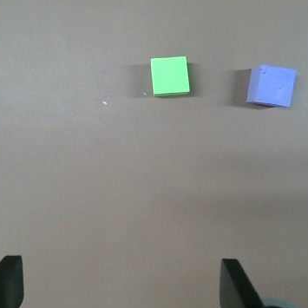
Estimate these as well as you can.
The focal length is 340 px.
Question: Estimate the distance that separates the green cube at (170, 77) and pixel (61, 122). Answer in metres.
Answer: roughly 0.22 metres

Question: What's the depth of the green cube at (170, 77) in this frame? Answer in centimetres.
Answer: roughly 57 centimetres

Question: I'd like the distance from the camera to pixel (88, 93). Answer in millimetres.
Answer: roughly 626 millimetres

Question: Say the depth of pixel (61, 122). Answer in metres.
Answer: roughly 0.63 metres

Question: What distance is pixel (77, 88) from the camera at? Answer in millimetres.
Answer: roughly 625 millimetres

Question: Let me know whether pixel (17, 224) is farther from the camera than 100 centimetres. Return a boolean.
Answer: false

